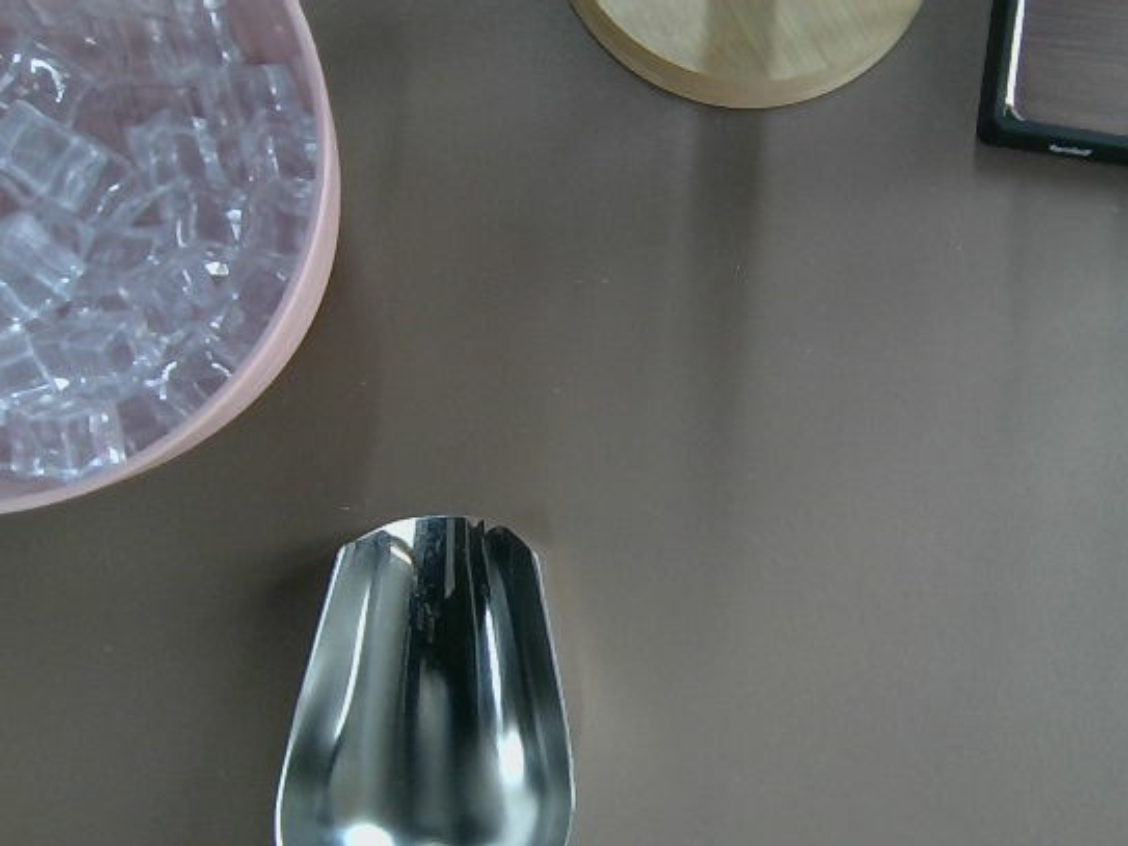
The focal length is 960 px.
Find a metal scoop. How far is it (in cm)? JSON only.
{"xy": [426, 774], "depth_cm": 32.5}
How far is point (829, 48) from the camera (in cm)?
35.6
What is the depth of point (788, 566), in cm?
36.1
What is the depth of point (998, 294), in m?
0.37
